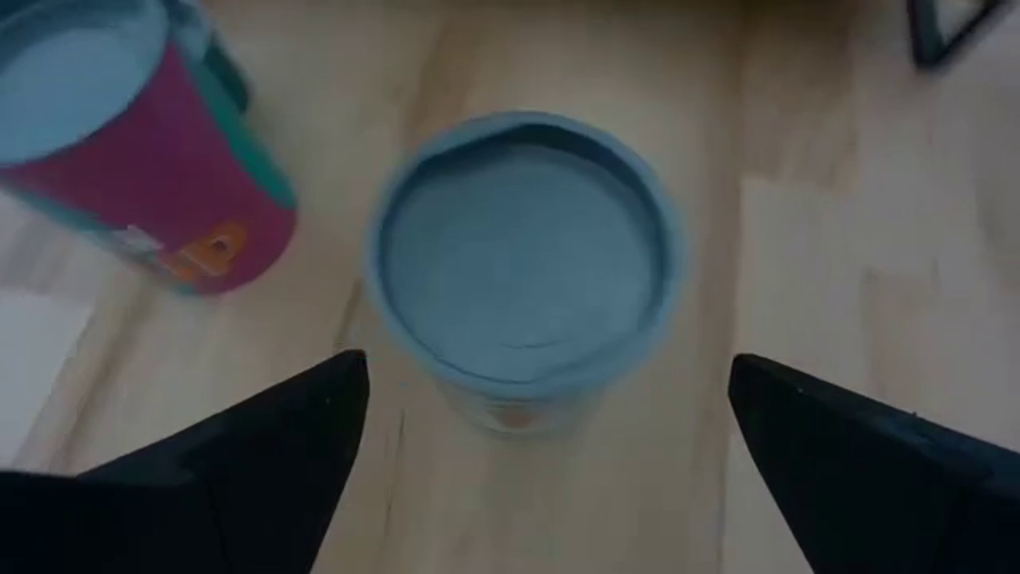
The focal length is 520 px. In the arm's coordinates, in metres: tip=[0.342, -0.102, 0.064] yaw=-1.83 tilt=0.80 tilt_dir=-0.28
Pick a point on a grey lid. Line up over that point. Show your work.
Grey lid: pixel (526, 273)
Spot straight below the gripper: (561, 382)
Error right in the picture ≈ -0.007 m
Error up in the picture ≈ 0.020 m
Picture right, in the arm's axes = (cos(yaw), sin(yaw)) = (cos(-1.83), sin(-1.83)) = (-0.256, -0.967)
Picture up, in the arm's axes = (-sin(yaw), cos(yaw)) = (0.967, -0.256)
Move = error right * picture right + error up * picture up = -0.007 * (-0.256, -0.967) + 0.020 * (0.967, -0.256) = (0.021, 0.002) m
Goal = tip + move = (0.342, -0.102) + (0.021, 0.002) = (0.363, -0.100) m
Distance to move = sqrt(0.021^2 + 0.002^2) = 0.021 m
Lined up already (within 0.02 m)? 0.021 >= 0.02, so no
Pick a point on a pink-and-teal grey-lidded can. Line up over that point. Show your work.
Pink-and-teal grey-lidded can: pixel (133, 157)
Spot straight below the gripper: (561, 382)
Error right in the picture ≈ -0.105 m
Error up in the picture ≈ 0.056 m
Picture right, in the arm's axes = (cos(yaw), sin(yaw)) = (cos(-1.83), sin(-1.83)) = (-0.256, -0.967)
Picture up, in the arm's axes = (-sin(yaw), cos(yaw)) = (0.967, -0.256)
Move = error right * picture right + error up * picture up = -0.105 * (-0.256, -0.967) + 0.056 * (0.967, -0.256) = (0.081, 0.087) m
Goal = tip + move = (0.342, -0.102) + (0.081, 0.087) = (0.423, -0.015) m
Distance to move = sqrt(0.081^2 + 0.087^2) = 0.119 m
Lined up already (within 0.02 m)? 0.119 >= 0.02, so no
